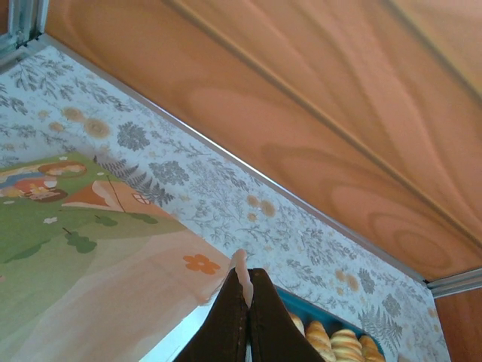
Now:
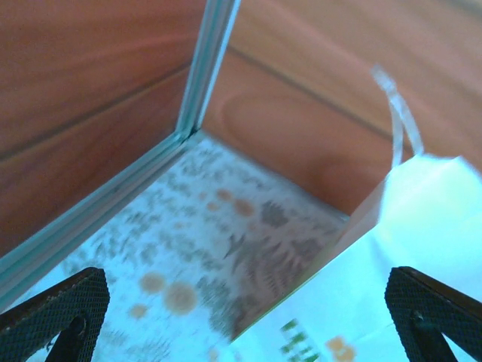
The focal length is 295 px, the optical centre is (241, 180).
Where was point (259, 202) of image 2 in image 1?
[117, 123]
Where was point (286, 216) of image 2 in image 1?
[148, 138]
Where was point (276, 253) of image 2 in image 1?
[133, 174]
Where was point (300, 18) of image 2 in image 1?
out of view
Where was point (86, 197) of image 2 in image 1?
out of view
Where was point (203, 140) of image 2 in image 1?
[48, 48]
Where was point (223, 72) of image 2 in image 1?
out of view
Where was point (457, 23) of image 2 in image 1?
out of view
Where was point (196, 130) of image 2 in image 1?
[40, 32]
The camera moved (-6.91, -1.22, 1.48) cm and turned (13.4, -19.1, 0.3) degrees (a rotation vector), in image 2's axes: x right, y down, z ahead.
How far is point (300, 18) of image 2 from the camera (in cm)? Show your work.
Same point in image 1: out of view, so can't triangulate
Depth by eye ~ 46.5 cm
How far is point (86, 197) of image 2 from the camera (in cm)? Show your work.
Same point in image 1: out of view, so can't triangulate
Depth by eye ~ 46.4 cm
